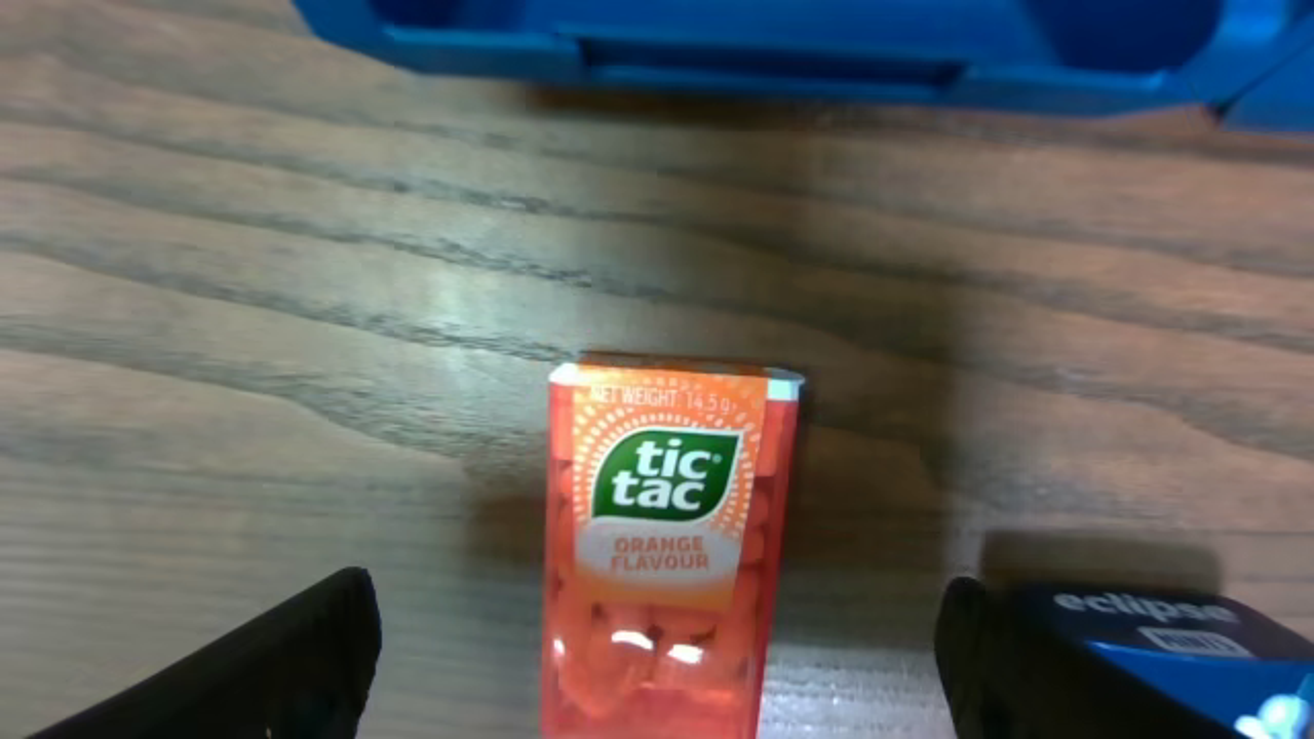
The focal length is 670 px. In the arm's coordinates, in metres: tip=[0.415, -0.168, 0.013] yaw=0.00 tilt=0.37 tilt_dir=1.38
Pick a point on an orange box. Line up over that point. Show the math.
Orange box: at (674, 493)
Spot straight below the gripper: (643, 601)
Error right in the picture ≈ 0.004 m
Error up in the picture ≈ 0.018 m
Picture right, in the arm's axes = (cos(yaw), sin(yaw)) = (cos(0.00), sin(0.00)) = (1.000, 0.000)
Picture up, in the arm's axes = (-sin(yaw), cos(yaw)) = (0.000, 1.000)
Move = error right · picture right + error up · picture up = 0.004 · (1.000, 0.000) + 0.018 · (0.000, 1.000) = (0.004, 0.018) m
New position = tip + move = (0.415, -0.168) + (0.004, 0.018) = (0.419, -0.150) m
Length of the move = √(0.004² + 0.018²) = 0.018 m
Lined up to begin with (within 0.02 m)? 0.018 < 0.02, so yes
